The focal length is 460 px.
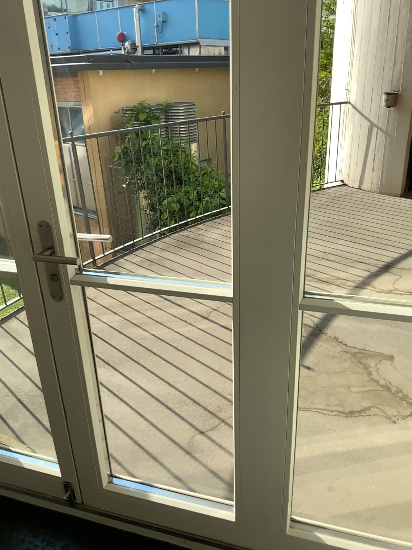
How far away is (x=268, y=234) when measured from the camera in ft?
3.36

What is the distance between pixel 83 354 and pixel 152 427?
2.68ft

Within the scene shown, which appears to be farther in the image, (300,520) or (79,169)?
(79,169)

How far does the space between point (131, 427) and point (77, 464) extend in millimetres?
492

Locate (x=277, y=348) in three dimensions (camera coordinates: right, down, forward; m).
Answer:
(0.17, 0.19, 1.14)

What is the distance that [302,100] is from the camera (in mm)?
891

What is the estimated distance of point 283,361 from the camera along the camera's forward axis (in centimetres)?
115

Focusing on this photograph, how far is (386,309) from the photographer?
102 cm

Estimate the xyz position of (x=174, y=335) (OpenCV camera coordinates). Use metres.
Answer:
(-0.19, 0.36, 2.66)

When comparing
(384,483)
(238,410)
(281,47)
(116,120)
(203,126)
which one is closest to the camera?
(281,47)

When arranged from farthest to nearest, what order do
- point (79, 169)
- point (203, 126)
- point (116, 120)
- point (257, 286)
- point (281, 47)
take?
point (203, 126), point (116, 120), point (79, 169), point (257, 286), point (281, 47)

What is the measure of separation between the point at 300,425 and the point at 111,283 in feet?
4.00

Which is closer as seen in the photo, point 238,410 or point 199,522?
point 238,410

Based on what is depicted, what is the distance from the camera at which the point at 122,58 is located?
2898 mm

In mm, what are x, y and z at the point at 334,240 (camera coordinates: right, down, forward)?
(652, -167, 2324)

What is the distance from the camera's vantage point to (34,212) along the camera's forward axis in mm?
1193

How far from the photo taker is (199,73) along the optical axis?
3902 mm

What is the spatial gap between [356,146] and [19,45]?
1.60 metres

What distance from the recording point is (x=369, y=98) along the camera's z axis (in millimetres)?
1983

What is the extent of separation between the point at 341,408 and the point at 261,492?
89cm

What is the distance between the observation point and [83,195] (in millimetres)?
2705

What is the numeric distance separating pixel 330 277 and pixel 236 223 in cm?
148

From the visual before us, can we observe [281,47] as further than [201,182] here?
No
